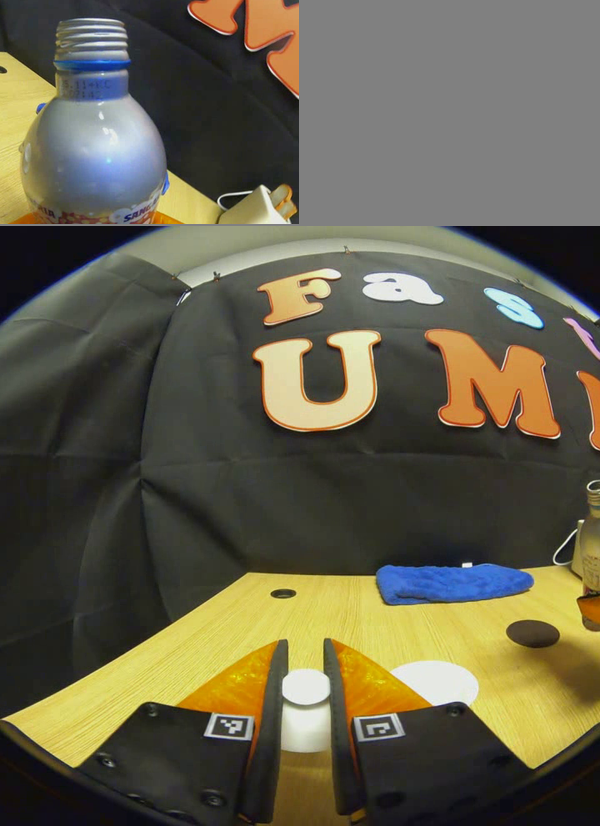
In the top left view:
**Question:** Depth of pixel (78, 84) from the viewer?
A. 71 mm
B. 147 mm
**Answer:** A.

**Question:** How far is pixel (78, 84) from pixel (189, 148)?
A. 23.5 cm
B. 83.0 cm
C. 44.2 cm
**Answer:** C.

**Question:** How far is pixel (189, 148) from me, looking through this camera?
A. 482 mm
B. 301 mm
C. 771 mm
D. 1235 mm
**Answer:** A.

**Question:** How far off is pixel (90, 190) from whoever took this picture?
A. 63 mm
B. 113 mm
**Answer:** A.

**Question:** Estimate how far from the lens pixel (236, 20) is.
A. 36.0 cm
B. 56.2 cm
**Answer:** A.

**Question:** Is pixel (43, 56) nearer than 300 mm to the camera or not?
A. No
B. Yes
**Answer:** A.

